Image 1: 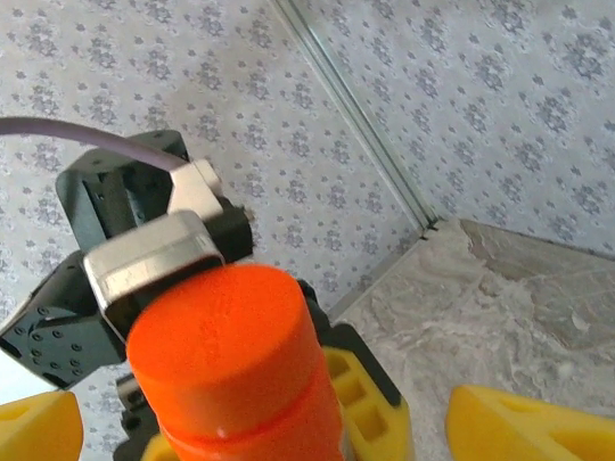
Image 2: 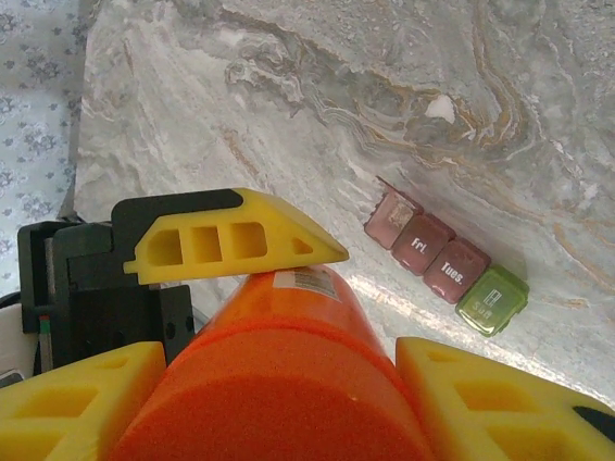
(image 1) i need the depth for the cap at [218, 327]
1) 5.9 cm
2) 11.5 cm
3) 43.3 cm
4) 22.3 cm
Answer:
2
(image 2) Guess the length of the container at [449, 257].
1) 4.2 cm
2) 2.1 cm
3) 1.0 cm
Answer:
1
